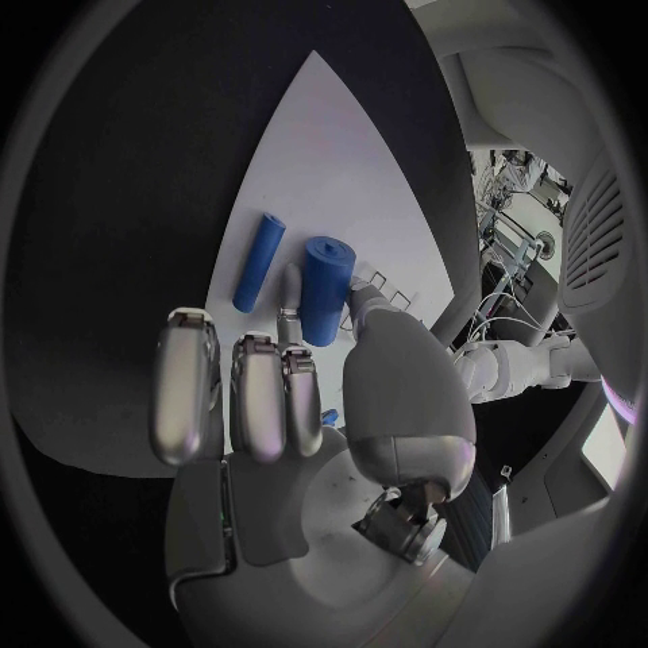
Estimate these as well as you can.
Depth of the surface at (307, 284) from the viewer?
11.6 cm

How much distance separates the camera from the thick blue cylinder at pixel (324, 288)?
11.0 cm

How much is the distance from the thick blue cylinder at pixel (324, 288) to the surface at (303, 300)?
2.0 cm

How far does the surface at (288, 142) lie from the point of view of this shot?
7.9 cm

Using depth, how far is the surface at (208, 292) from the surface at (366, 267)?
12.8 cm

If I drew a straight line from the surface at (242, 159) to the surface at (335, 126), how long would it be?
5.5 cm

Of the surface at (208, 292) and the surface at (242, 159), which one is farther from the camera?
The surface at (208, 292)

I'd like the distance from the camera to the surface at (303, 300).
12.4 cm

